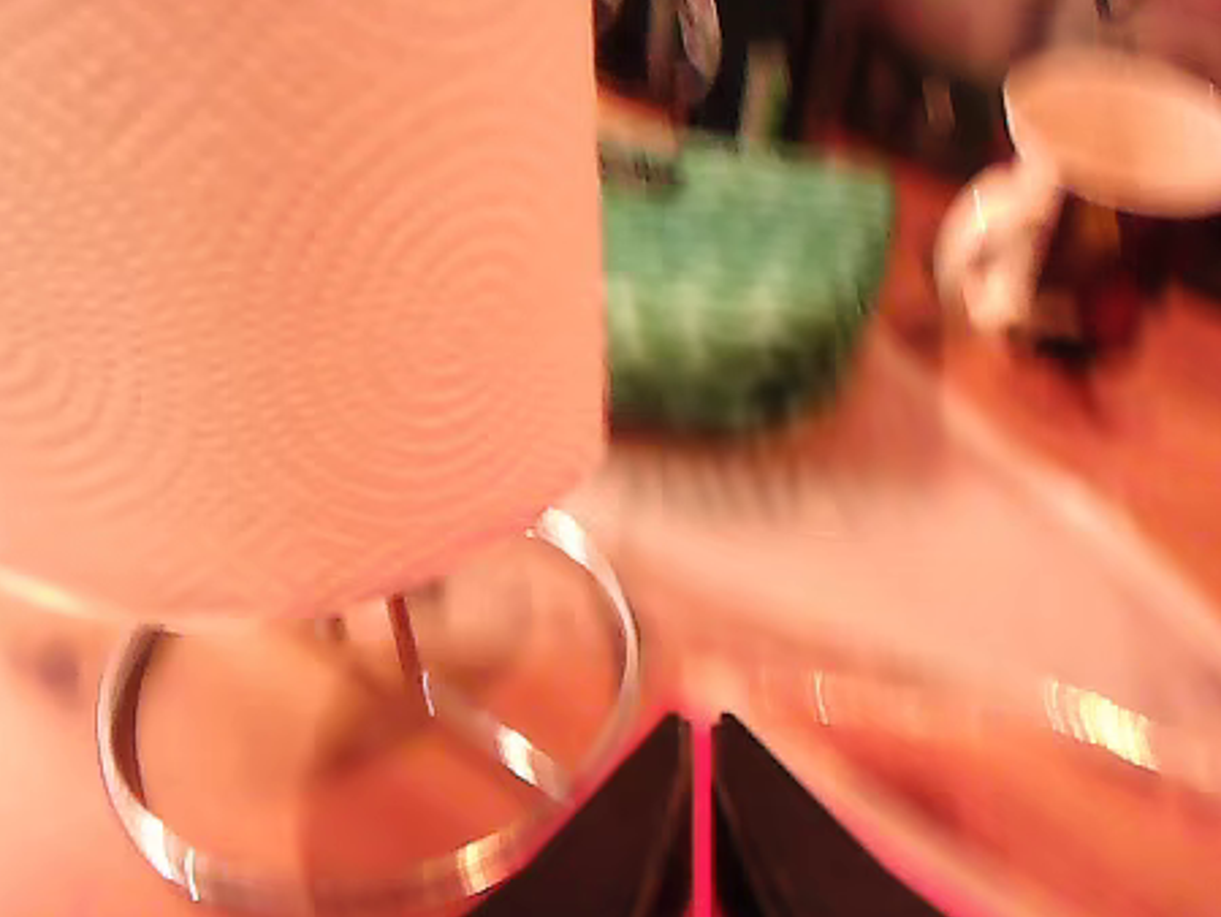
(1) Which one is less deep in the scene, the mug at (1135,150) or the metallic stand at (465,869)?
Solution: the metallic stand
(2) How much length does the mug at (1135,150) have (cm)?
Solution: 11.0 cm
(3) Hey, how wide's the mug at (1135,150) (cm)?
Solution: 7.1 cm
(4) Report the depth value at the paper towel roll. [cm]
Solution: 16.4 cm
